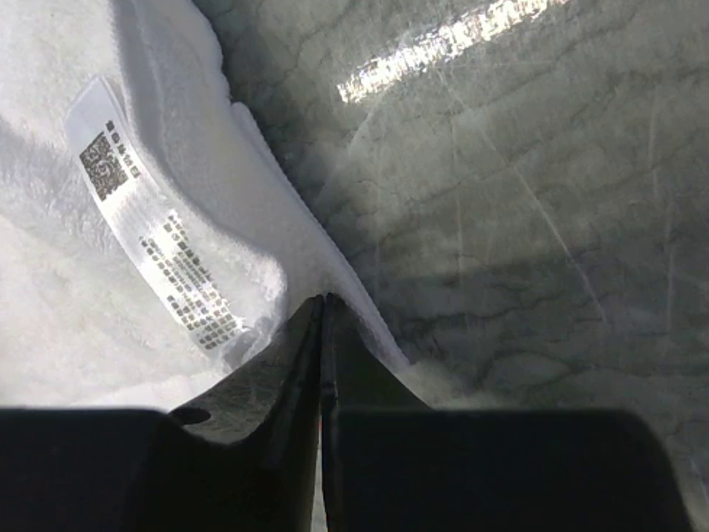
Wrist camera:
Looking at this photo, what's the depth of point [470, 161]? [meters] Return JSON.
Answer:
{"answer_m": 0.12}
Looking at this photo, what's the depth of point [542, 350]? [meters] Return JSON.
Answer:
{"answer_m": 0.12}
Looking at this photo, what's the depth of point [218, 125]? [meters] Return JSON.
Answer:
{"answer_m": 0.15}
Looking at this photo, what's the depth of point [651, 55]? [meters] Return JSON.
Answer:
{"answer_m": 0.09}
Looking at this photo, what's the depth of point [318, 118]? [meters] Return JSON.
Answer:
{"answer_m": 0.13}
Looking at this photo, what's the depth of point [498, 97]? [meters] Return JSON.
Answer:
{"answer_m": 0.11}
